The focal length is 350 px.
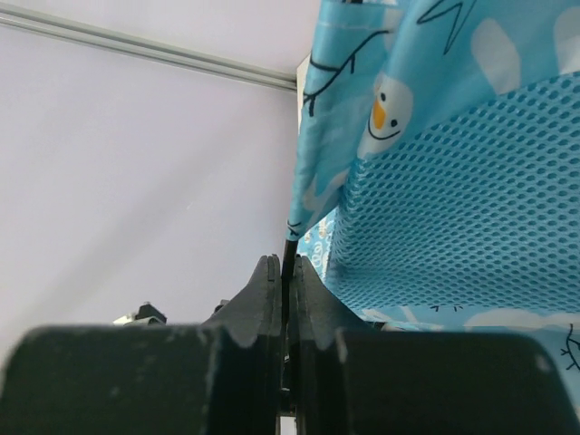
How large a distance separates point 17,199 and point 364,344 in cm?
75.2

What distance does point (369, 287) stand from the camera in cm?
16.2

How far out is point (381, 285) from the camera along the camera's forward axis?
161mm

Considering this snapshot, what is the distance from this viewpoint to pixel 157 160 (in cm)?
72.8

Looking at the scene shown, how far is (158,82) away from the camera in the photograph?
0.75m

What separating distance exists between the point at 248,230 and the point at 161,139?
0.879 ft

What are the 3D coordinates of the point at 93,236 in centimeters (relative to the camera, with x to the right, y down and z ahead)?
(-36.8, 2.8, 65.6)

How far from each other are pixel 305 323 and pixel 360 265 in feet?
0.27

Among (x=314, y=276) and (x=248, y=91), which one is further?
(x=248, y=91)

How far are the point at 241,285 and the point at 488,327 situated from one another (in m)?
0.65

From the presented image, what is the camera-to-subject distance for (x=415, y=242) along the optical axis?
149 millimetres

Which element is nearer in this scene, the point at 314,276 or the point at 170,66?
the point at 314,276

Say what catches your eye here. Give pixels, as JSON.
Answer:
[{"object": "thin black pole", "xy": [288, 261]}, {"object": "fabric hem", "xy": [313, 182]}]

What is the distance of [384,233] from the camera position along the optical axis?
0.479ft

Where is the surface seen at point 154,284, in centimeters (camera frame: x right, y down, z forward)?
(-26.9, 12.2, 69.4)

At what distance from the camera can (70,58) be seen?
67.7 centimetres

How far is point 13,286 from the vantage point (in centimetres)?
59.2

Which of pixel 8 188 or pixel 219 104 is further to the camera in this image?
pixel 219 104
